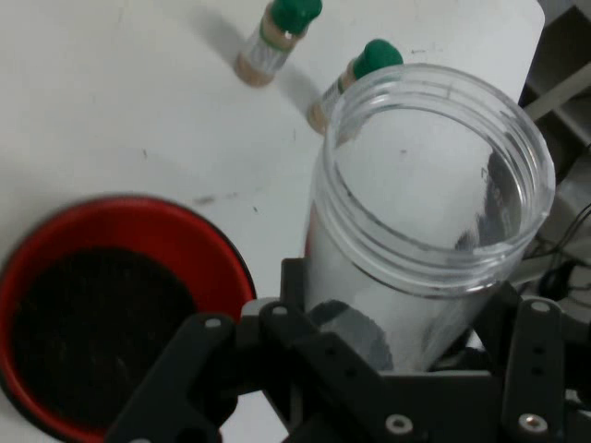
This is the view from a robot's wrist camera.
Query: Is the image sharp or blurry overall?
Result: Blurry
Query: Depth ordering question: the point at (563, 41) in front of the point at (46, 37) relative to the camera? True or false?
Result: False.
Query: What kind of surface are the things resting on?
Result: A scuffed white tabletop
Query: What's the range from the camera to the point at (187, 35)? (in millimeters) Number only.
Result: 493
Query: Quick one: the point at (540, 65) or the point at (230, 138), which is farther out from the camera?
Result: point at (540, 65)
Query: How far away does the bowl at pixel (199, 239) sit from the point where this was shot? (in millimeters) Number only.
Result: 375
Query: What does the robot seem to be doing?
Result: It seems to be holding a clear open jar above the table.
